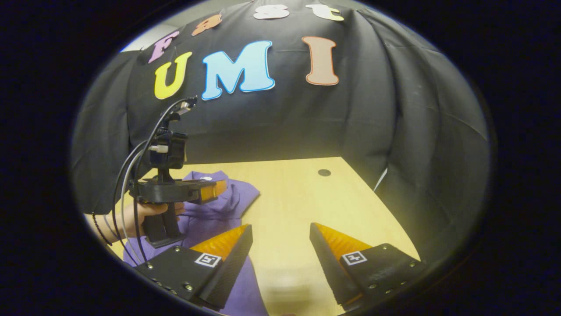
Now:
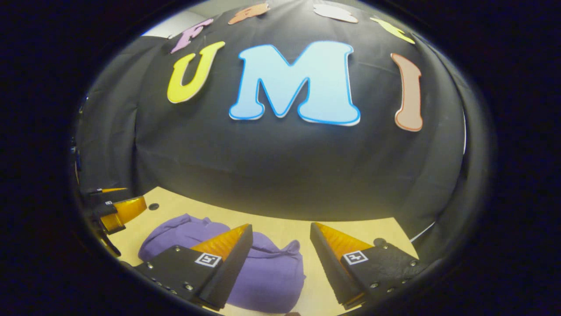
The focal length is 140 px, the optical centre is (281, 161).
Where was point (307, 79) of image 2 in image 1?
[243, 69]
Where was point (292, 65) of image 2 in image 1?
[234, 62]
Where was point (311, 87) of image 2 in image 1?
[245, 73]
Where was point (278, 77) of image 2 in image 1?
[227, 71]
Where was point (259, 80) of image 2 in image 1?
[217, 75]
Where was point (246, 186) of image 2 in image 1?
[218, 141]
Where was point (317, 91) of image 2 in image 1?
[249, 74]
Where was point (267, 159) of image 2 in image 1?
[227, 119]
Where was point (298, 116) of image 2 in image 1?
[240, 90]
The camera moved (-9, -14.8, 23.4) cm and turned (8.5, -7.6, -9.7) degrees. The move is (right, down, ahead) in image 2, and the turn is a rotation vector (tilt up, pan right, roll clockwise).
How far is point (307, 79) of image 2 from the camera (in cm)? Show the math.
In image 1: (243, 69)
Lens distortion: too large to triangulate
Estimated depth ≈ 28.8 cm
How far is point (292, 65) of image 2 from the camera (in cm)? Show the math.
In image 1: (234, 62)
Lens distortion: too large to triangulate
Estimated depth ≈ 28.6 cm
